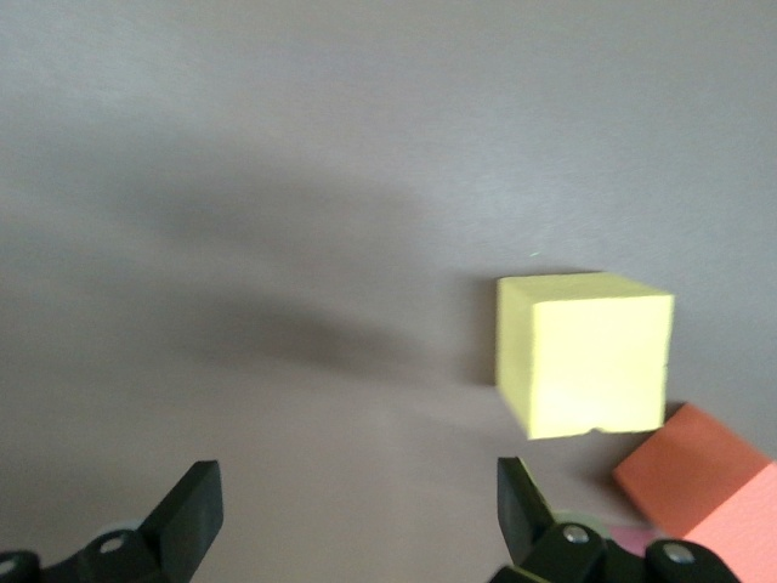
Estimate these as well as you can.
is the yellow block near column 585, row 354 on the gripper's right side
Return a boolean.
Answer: true
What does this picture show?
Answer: It shows a yellow cube and a reddish-orange block on a grey surface, with a black gripper at the bottom of the view.
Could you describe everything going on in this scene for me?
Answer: A pale yellow cube and a reddish-orange block sit on a plain grey surface, towards the right side of the view. Two black gripper fingers reach in from the bottom edge, and soft shadows fall across the surface.
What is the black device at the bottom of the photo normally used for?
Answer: It is normally used for grasping and holding objects.
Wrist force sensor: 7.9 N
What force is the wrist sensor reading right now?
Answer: 7.9 N
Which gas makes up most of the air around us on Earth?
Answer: Nitrogen
